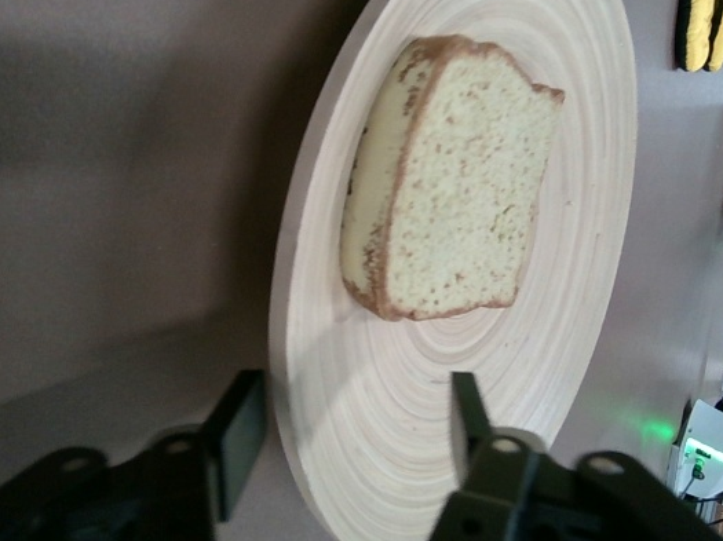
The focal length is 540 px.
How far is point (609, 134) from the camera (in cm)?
34.9
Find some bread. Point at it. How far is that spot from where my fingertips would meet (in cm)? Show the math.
Where the fingertips would meet: at (356, 418), depth ~ 16.4 cm
Bread: at (455, 147), depth ~ 19.7 cm
Ahead = object depth - fingertip depth = 19.7 - 16.4 = 3.3 cm
Right of the fingertips ~ 3.4 cm
Down from the fingertips ~ -8.8 cm
Straight-line distance = sqrt(ahead**2 + right**2 + down**2) = sqrt(3.3**2 + 3.4**2 + (-8.8)**2) = 10.0 cm
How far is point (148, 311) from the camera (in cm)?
16.4
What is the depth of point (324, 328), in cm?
18.0
